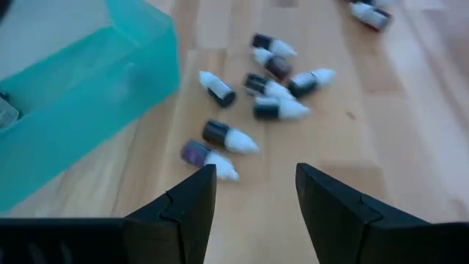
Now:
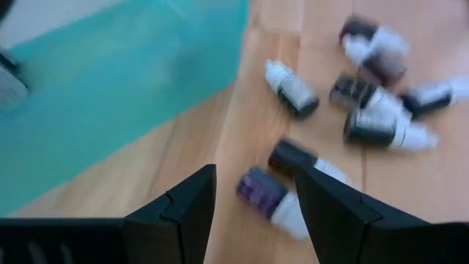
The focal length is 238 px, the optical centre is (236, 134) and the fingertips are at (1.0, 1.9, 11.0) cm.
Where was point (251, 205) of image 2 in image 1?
[191, 163]
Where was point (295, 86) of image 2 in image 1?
[218, 85]
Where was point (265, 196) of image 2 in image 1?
[198, 156]
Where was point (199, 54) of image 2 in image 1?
[148, 73]
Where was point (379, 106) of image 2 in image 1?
[272, 93]
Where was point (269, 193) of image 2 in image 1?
[200, 154]
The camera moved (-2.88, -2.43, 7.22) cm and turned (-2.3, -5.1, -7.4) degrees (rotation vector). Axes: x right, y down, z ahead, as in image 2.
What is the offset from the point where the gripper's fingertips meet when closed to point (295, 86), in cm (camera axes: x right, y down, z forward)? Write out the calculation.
Same point in image 1: (218, 85)
Lens distortion: small
Corrected for the turn = (218, 85) rotated by (2.3, 5.1, 7.4) degrees = (246, 74)
Parallax in x = 246 - 295 = -49 px
Pixels from centre = 246 - 236 = 10 px
Depth = (focal length · move right - pixels from centre · move ahead) / parallax = (238 · (-2.88) - 10 · 7.22) / (-49) = (-685.44 - 72.2) / (-49) = -757.64 / (-49) = 15.5 cm
Right of the camera = (x - centre x) · depth / focal length = (295 - 236) · 15.5 / 238 = 3.8 cm
Down from the camera = (y - centre y) · depth / focal length = (86 - 134) · 15.5 / 238 = -3.1 cm
Offset = (right, down, depth) - fingertips = (3.8, -3.1, 15.5) - (1.0, 1.9, 11.0) = (2.8, -5.0, 4.5) cm
Would the fingertips close on that exact spot? no
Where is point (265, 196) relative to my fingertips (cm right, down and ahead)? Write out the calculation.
Same point in image 1: (198, 156)
Lens distortion: small
Corrected for the turn = (198, 156) rotated by (2.3, 5.1, 7.4) degrees = (218, 143)
Parallax in y = 143 - 196 = -53 px
Pixels from centre = 143 - 134 = 9 px
Depth = (focal length · move down - pixels from centre · move ahead) / parallax = (238 · (-2.43) - 9 · 7.22) / (-53) = (-578.34 - 64.98) / (-53) = -643.32 / (-53) = 12.1 cm
Right of the camera = (x - centre x) · depth / focal length = (265 - 236) · 12.1 / 238 = 1.5 cm
Down from the camera = (y - centre y) · depth / focal length = (196 - 134) · 12.1 / 238 = 3.2 cm
Offset = (right, down, depth) - fingertips = (1.5, 3.2, 12.1) - (1.0, 1.9, 11.0) = (0.5, 1.3, 1.1) cm
Would the fingertips close on that exact spot? maybe
